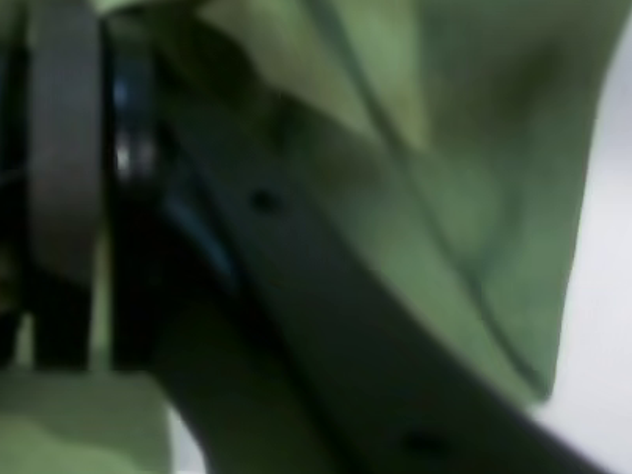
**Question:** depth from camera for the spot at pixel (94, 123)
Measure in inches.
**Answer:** 3.5 in

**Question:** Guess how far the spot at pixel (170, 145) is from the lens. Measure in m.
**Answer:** 0.090 m

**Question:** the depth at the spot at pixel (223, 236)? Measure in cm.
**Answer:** 8.0 cm

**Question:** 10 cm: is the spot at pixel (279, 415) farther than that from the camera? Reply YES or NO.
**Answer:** NO

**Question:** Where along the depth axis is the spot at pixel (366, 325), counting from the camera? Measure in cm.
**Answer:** 7.3 cm

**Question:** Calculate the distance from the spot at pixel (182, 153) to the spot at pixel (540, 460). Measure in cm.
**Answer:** 4.3 cm

